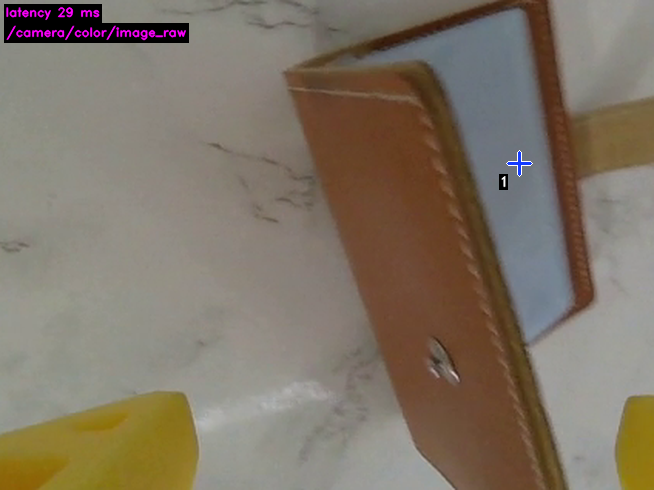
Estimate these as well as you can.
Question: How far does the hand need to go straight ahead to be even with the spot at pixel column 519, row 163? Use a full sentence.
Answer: To be level with the spot at pixel column 519, row 163, the gripper must still advance 9 cm.

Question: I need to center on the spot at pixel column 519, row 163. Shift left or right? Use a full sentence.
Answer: The lateral correction needed for the spot at pixel column 519, row 163 is to the right.

